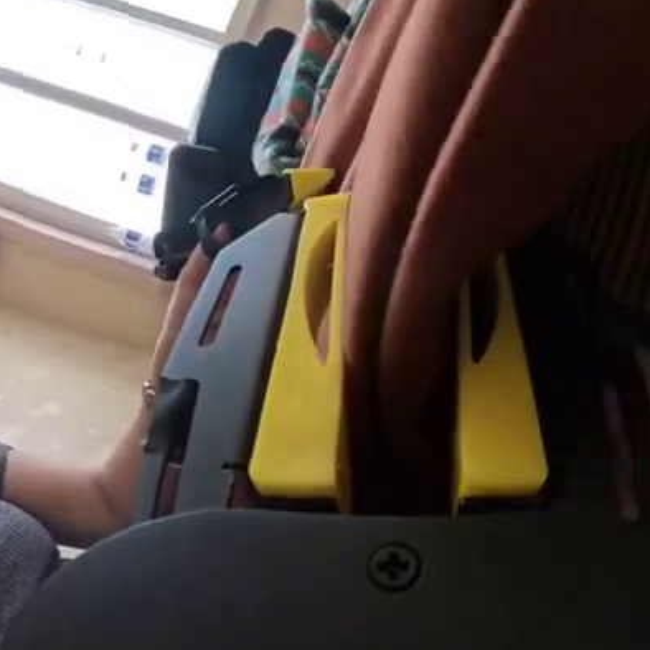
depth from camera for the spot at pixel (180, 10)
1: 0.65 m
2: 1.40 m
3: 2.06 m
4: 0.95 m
2

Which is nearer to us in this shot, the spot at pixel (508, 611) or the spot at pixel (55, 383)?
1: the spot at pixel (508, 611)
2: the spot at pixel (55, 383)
1

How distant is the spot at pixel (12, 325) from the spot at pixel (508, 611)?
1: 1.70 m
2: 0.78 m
1

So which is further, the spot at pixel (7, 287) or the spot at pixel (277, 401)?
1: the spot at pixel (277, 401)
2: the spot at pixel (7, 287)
2

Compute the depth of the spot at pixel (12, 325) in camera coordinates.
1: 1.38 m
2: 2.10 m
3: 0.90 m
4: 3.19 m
1

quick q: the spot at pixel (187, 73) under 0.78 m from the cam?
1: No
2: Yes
1

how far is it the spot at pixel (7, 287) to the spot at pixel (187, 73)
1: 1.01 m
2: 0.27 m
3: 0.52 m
1

